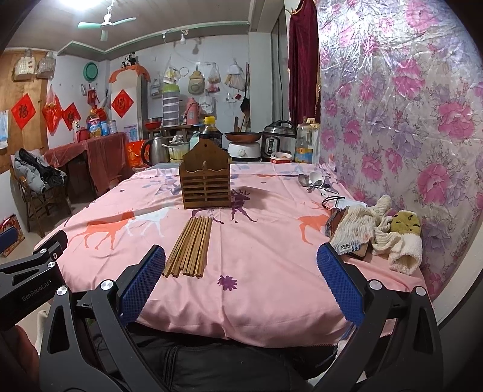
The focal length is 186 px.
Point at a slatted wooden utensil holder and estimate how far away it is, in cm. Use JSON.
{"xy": [205, 181], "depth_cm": 52.2}
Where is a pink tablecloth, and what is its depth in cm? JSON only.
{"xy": [256, 256], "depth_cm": 34.9}
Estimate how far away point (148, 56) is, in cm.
213.9
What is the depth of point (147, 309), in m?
0.218
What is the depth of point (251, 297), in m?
0.256
